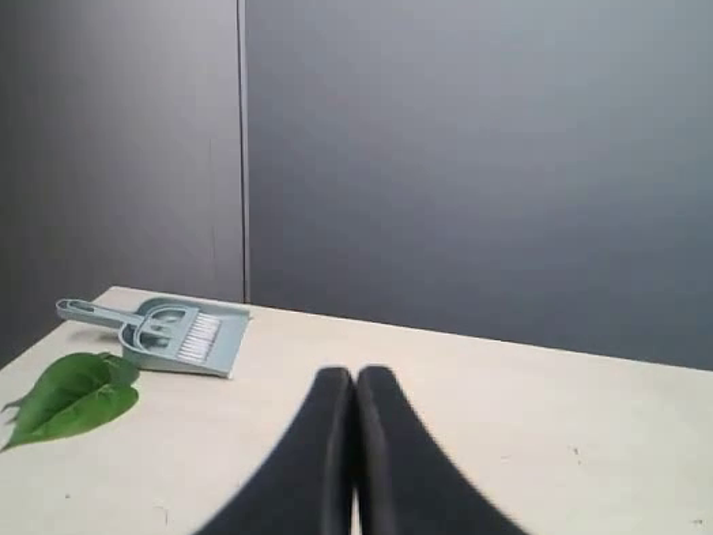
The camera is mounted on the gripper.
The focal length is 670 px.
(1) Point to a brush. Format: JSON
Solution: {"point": [178, 336]}
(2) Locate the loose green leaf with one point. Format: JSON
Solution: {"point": [72, 396]}
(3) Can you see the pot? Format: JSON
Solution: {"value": false}
